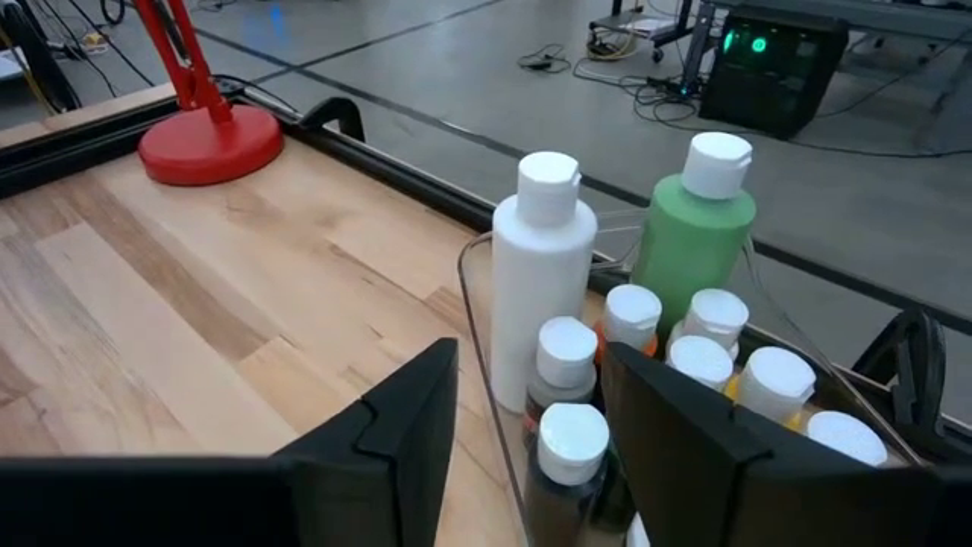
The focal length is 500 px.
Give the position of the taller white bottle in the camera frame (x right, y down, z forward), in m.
(0.025, -0.024, 0.220)
